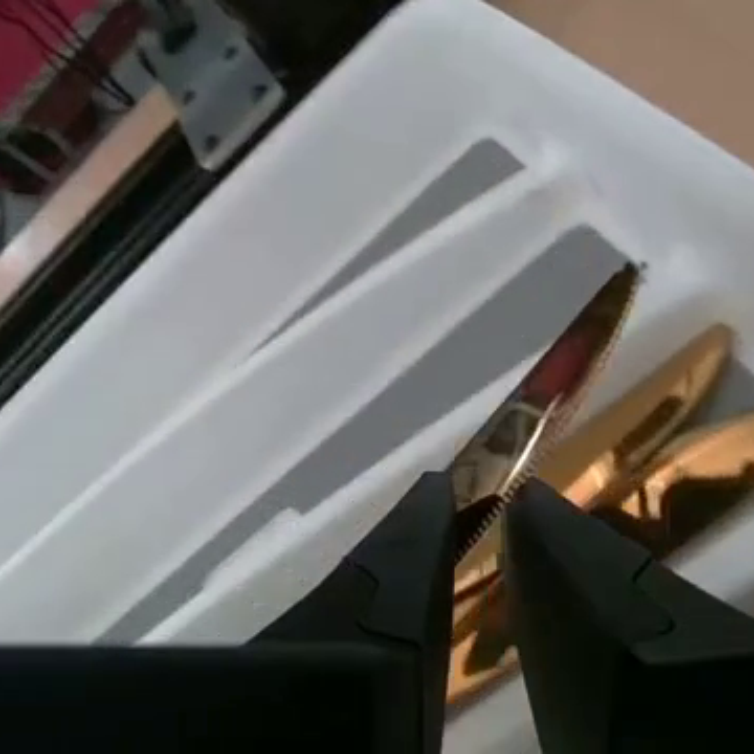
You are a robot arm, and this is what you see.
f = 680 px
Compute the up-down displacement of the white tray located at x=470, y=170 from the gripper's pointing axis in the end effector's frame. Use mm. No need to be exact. On the wrist cam picture, the white tray is away from where the fingers aim, vertically, by 45 millimeters up.
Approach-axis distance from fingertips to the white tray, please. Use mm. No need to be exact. The fingertips would draw even with the white tray after a forward move of 135 millimeters.
